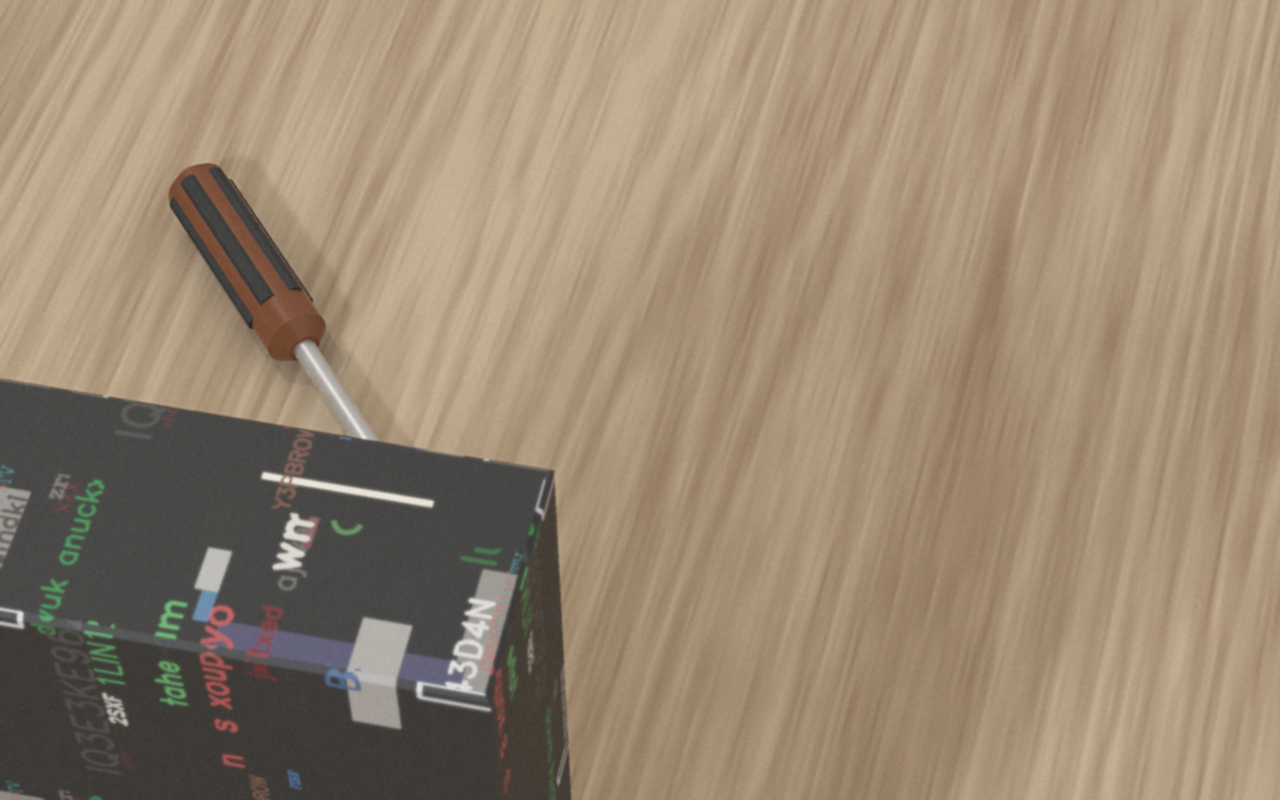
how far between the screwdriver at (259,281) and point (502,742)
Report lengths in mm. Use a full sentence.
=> In the real scene, the screwdriver at (259,281) and point (502,742) are separated by 248mm, point to point.
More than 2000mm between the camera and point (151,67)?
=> no
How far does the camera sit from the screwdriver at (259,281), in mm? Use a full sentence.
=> In camera coordinates, the screwdriver at (259,281) has a depth of 612mm.
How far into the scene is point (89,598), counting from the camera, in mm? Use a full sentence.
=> Point (89,598) sits 374mm from the camera.
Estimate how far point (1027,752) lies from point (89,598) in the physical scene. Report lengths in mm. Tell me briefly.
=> Straight-line distance, point (89,598) to point (1027,752): 236mm.
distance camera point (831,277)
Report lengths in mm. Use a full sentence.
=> The distance from the camera to point (831,277) is 629mm.
